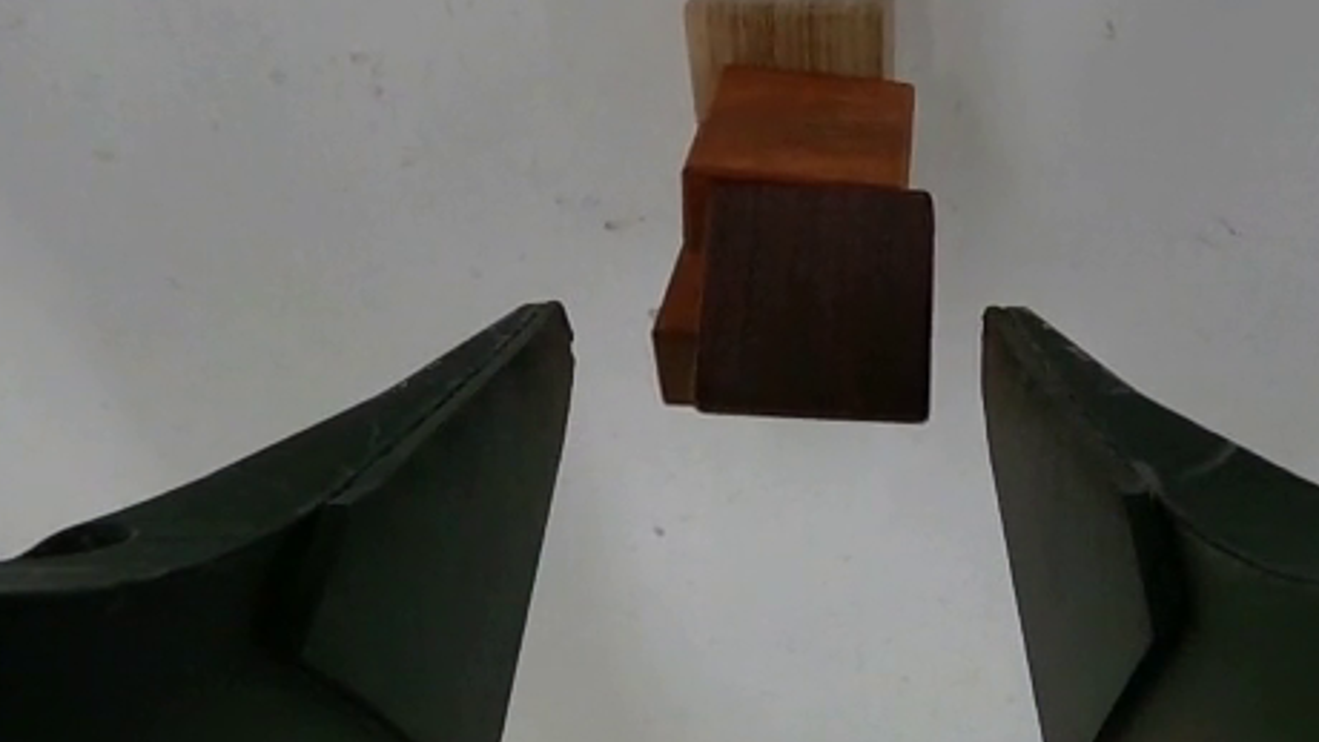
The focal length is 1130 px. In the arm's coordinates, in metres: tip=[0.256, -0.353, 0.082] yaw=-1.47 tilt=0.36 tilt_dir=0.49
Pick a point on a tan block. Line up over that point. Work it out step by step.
Tan block: at (798, 4)
Spot straight below the gripper: (767, 330)
Gap right in the image ≈ -0.001 m
Gap up in the image ≈ 0.031 m
Image right, in the arm's axes = (cos(yaw), sin(yaw)) = (cos(-1.47), sin(-1.47)) = (0.101, -0.995)
Image up, in the arm's axes = (-sin(yaw), cos(yaw)) = (0.995, 0.101)
Move = gap right × image right + gap up × image up = -0.001 × (0.101, -0.995) + 0.031 × (0.995, 0.101) = (0.031, 0.004) m
Goal = tip + move = (0.256, -0.353) + (0.031, 0.004) = (0.287, -0.349) m
Length of the move = √(0.031² + 0.004²) = 0.031 m
Lined up before the move (within 0.02 m)? 0.031 ≥ 0.02, so no
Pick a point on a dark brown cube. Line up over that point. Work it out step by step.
Dark brown cube: at (818, 270)
Spot straight below the gripper: (767, 330)
Gap right in the image ≈ 0.007 m
Gap up in the image ≈ 0.008 m
Image right, in the arm's axes = (cos(yaw), sin(yaw)) = (cos(-1.47), sin(-1.47)) = (0.101, -0.995)
Image up, in the arm's axes = (-sin(yaw), cos(yaw)) = (0.995, 0.101)
Move = gap right × image right + gap up × image up = 0.007 × (0.101, -0.995) + 0.008 × (0.995, 0.101) = (0.009, -0.006) m
Goal = tip + move = (0.256, -0.353) + (0.009, -0.006) = (0.265, -0.359) m
Length of the move = √(0.009² + (-0.006)²) = 0.011 m
Lined up before the move (within 0.02 m)? 0.011 < 0.02, so yes
